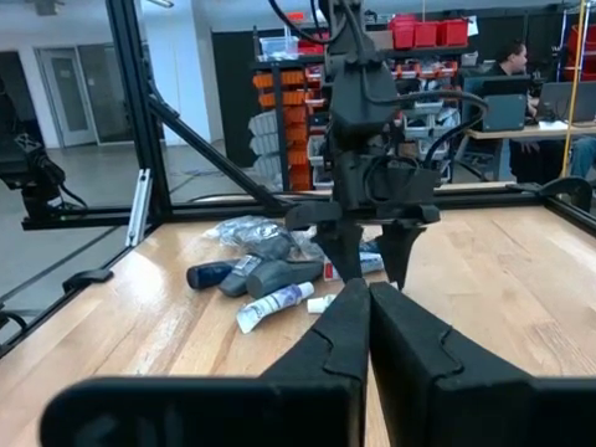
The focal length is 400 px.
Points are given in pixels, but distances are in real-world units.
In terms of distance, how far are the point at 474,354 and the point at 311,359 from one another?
0.03m

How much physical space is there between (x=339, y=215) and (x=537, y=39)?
13.448 feet

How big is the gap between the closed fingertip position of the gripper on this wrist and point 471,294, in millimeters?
390

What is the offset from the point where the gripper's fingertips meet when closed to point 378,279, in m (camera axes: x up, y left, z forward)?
(-0.051, -0.082, 0.394)

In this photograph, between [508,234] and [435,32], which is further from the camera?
[435,32]

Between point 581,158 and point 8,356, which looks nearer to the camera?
point 8,356

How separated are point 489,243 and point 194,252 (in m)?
0.44

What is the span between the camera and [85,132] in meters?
4.71

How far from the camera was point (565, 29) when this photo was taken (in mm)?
3416

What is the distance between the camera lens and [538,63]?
3446 mm

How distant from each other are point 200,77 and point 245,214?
418.5 cm

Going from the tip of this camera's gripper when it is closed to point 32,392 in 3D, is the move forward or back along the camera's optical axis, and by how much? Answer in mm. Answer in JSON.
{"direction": "forward", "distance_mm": 262}

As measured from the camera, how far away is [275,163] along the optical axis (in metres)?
2.48

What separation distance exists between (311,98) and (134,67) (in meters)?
1.71

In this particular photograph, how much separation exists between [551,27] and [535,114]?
2.12m

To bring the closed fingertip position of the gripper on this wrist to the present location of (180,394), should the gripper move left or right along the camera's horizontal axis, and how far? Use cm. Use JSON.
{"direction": "left", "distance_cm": 2.9}

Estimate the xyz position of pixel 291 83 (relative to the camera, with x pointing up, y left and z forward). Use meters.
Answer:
(0.792, 0.036, 2.329)

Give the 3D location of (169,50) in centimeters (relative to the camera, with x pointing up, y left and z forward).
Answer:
(187.3, 138.2, 451.6)

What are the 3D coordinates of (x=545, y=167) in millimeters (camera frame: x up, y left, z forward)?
(328, -1435, 2263)

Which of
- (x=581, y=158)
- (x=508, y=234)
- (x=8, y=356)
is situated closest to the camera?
(x=8, y=356)

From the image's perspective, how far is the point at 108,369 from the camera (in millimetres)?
389

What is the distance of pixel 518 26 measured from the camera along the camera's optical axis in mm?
3527

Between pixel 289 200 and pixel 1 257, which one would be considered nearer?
pixel 289 200

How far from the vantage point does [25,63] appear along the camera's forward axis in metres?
4.47

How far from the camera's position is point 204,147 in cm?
73.5

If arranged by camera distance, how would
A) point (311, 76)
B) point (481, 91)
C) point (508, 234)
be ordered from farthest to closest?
point (311, 76)
point (481, 91)
point (508, 234)

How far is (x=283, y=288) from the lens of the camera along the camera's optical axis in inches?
18.45
